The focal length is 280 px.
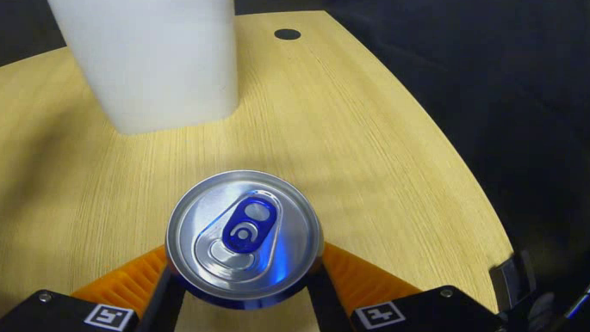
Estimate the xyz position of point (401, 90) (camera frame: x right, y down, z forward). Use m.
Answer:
(0.152, -0.110, 0.349)

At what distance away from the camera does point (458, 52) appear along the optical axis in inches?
16.60

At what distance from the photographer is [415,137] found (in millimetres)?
298

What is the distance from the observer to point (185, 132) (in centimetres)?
27.0

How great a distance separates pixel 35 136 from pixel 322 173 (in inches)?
14.02

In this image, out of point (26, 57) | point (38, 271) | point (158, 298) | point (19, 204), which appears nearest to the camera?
point (158, 298)

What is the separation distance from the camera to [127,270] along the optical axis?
94mm

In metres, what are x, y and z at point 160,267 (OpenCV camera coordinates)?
(-0.055, 0.053, 0.103)

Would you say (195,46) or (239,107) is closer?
(195,46)

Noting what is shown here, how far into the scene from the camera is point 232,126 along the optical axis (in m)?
0.281

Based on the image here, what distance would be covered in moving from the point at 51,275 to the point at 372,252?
277 millimetres

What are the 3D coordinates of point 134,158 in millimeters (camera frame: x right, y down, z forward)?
(-158, -4, 243)

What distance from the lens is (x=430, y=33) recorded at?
44.0cm

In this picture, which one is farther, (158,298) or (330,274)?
(330,274)

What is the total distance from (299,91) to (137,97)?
0.189 m

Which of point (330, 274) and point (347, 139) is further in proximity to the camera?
point (347, 139)

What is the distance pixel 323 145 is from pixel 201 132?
12.7 centimetres

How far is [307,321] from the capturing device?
0.175m

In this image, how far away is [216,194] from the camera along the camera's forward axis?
0.103 meters

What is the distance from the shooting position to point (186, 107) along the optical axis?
0.254 meters

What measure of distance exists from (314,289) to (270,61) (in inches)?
13.46

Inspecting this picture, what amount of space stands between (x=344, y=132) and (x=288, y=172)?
85mm

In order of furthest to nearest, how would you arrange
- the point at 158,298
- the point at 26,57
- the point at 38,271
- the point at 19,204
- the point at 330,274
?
1. the point at 26,57
2. the point at 19,204
3. the point at 38,271
4. the point at 330,274
5. the point at 158,298
